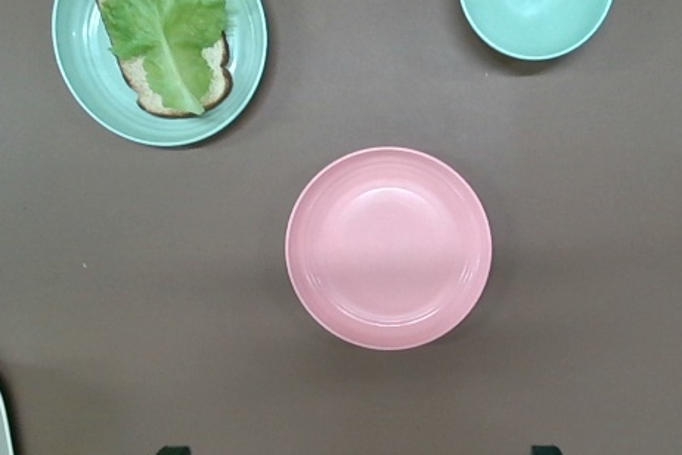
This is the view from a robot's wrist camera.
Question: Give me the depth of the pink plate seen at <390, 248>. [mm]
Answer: The depth is 573 mm.

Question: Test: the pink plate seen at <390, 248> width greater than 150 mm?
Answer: Yes

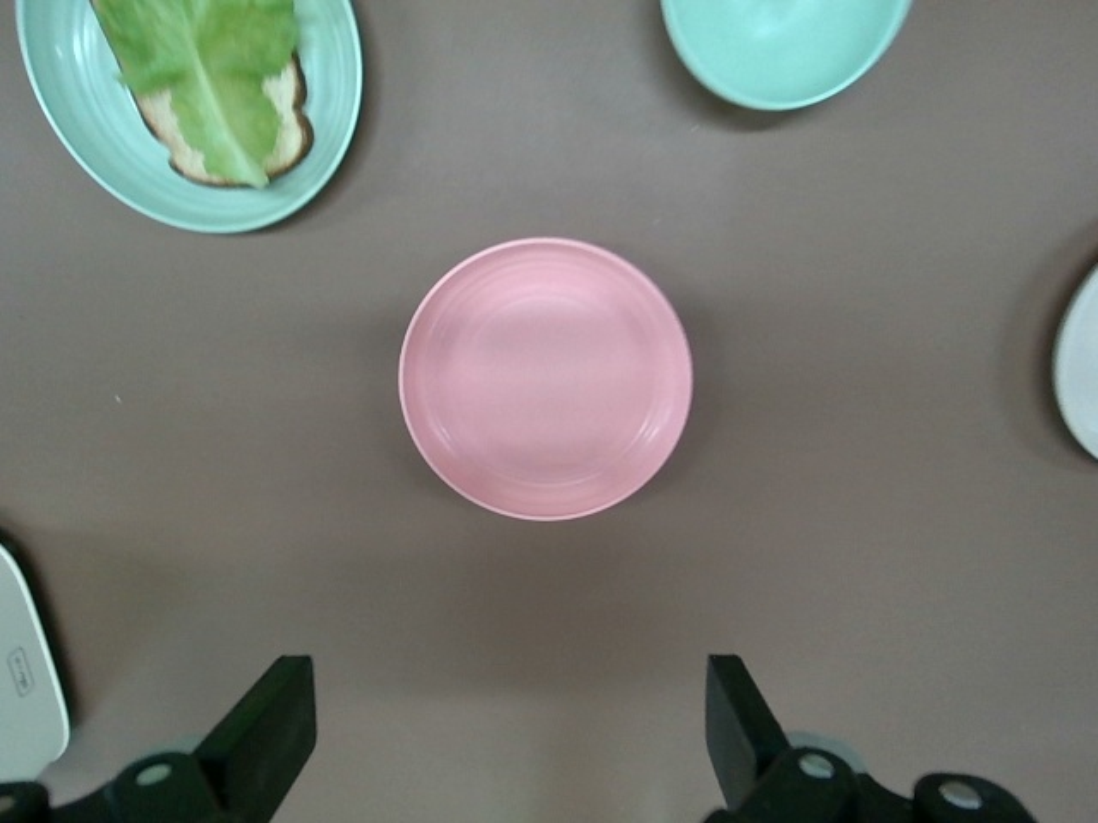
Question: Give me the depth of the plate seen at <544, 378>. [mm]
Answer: The depth is 473 mm.

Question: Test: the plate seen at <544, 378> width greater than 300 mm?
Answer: No

